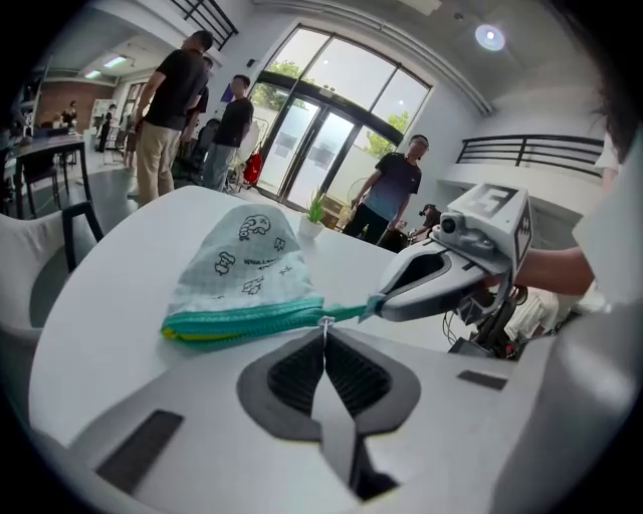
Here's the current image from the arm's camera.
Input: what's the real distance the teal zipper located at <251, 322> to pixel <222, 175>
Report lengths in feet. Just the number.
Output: 6.6
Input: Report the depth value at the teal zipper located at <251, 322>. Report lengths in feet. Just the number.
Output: 0.4
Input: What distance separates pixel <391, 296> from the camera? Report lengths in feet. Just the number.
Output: 0.4
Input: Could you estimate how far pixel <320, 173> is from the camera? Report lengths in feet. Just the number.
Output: 10.1
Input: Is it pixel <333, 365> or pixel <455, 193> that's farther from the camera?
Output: pixel <455, 193>
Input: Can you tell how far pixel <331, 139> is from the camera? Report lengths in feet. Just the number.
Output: 9.0
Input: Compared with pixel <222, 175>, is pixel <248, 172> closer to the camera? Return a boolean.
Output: false
